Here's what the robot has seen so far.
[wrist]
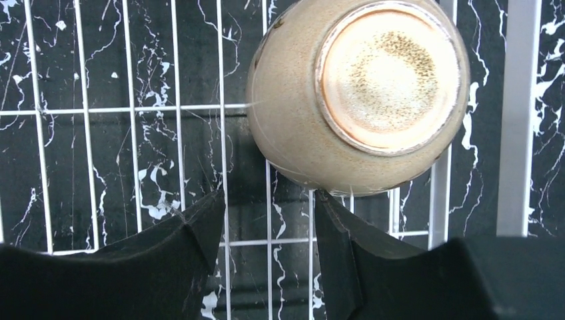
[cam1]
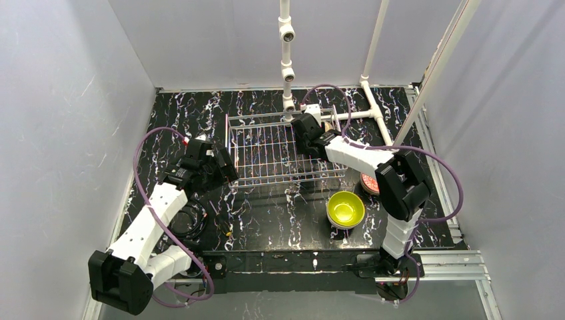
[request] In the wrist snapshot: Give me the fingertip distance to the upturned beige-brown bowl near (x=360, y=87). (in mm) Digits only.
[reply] 71
